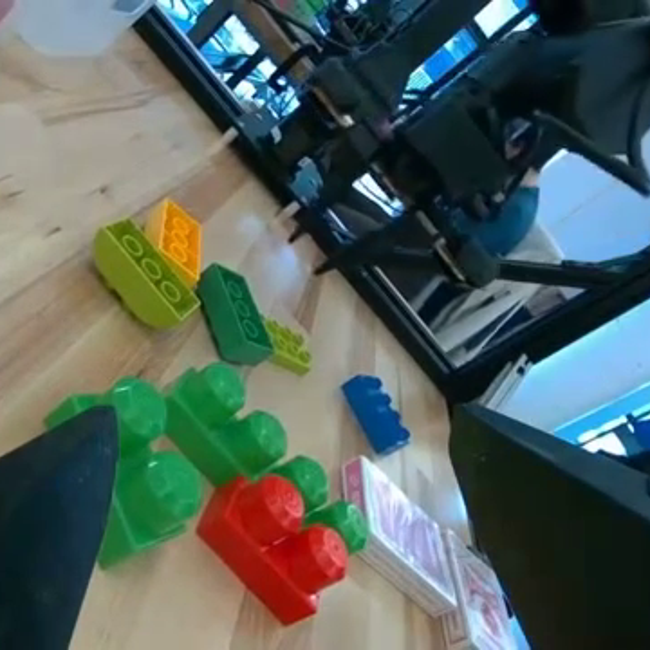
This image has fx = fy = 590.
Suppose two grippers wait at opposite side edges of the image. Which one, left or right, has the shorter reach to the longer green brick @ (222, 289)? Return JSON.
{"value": "left"}

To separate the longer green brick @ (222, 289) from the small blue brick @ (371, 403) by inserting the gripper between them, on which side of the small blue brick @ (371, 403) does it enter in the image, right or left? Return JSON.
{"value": "left"}

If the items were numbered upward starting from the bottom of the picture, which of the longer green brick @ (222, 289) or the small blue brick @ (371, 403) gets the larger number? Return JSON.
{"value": "the longer green brick"}

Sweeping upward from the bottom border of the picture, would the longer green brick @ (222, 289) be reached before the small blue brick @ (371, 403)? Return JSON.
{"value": "no"}

